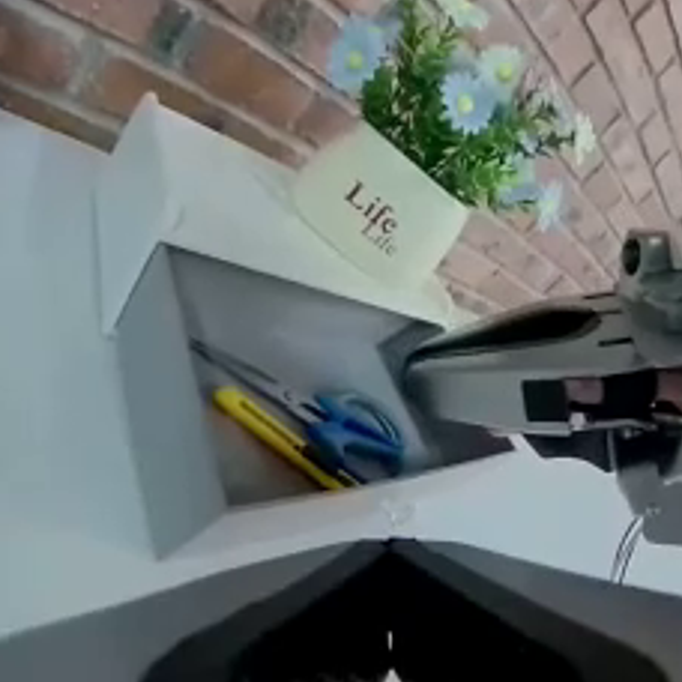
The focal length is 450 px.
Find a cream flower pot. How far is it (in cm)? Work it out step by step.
Position in the image: (363, 198)
Opposite edges: (316, 157), (437, 259)
Size in pixels = √((437 − 316)² + (259 − 157)²) = 158 px
Real size ≈ 11.0 cm
Distance = focal length × real size / size in pixels = 450 × 11.0 / 158 = 31.3 cm
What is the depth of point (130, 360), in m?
0.198
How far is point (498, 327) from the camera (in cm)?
22.0
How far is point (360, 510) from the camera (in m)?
0.216
